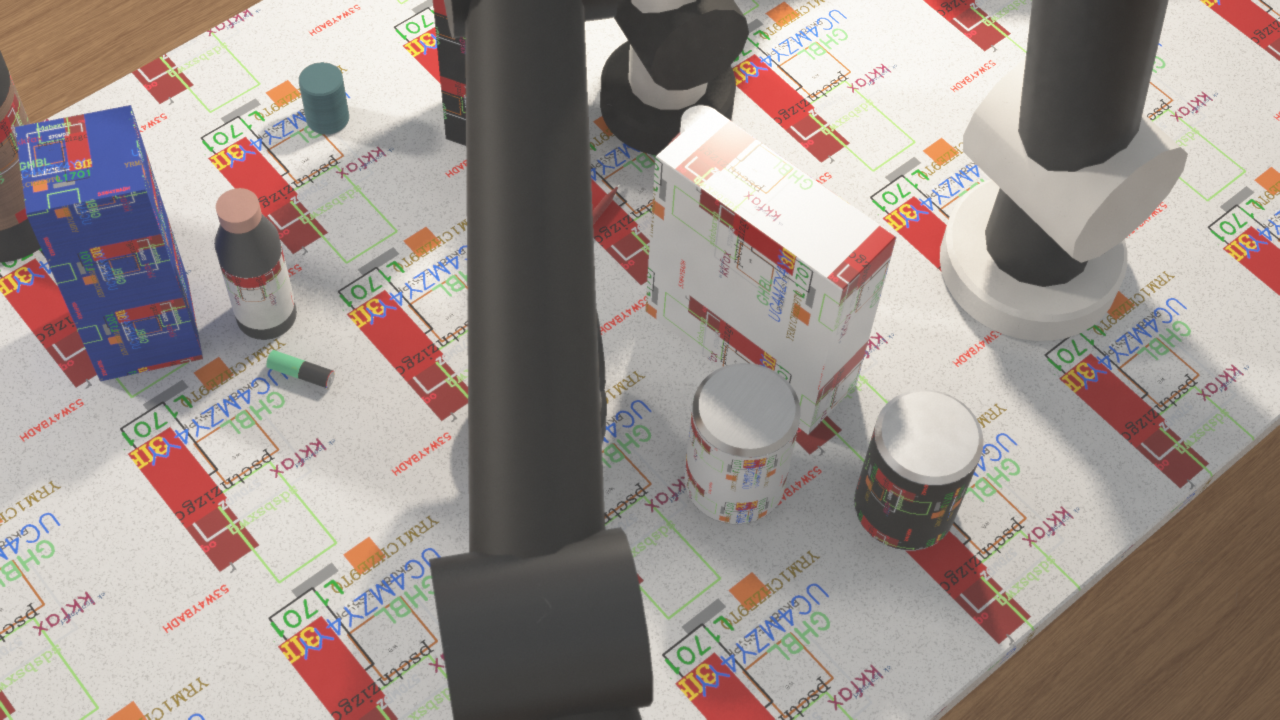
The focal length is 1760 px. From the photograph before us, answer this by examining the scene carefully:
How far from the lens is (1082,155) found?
1.200 m

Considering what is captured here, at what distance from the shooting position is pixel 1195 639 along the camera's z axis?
199.5 centimetres

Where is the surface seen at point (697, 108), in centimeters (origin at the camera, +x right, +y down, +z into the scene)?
(4.2, -18.5, 129.9)

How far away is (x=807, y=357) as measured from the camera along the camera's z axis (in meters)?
1.239

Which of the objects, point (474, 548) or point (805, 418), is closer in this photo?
point (474, 548)

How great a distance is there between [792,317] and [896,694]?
269 mm

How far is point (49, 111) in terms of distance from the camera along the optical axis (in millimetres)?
2336

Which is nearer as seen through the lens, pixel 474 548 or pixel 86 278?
pixel 474 548

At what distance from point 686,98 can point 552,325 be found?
0.674 meters

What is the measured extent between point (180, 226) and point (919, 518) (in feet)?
2.043

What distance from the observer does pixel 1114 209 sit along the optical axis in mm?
1236

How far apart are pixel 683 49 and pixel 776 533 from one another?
1.231 ft

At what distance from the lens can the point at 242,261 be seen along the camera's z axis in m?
1.256

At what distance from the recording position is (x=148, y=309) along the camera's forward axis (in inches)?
49.57

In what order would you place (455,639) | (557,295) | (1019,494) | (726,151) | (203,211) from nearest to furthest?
1. (455,639)
2. (557,295)
3. (726,151)
4. (1019,494)
5. (203,211)

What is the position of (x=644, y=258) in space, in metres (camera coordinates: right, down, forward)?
(0.004, -0.080, 1.393)

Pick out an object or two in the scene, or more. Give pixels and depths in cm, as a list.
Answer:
- box (108,241): 118.3 cm
- bottle (253,267): 126.1 cm

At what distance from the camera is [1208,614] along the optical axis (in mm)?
2011
